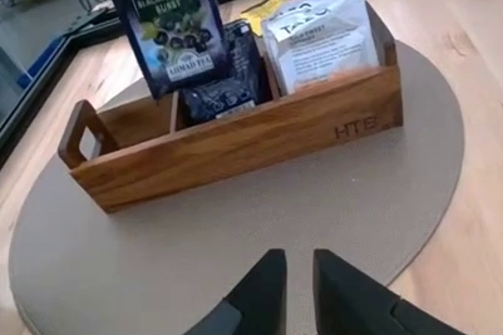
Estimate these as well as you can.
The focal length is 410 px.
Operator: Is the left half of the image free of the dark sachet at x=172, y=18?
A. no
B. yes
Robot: A
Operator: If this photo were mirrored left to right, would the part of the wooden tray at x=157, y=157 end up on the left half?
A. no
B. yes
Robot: A
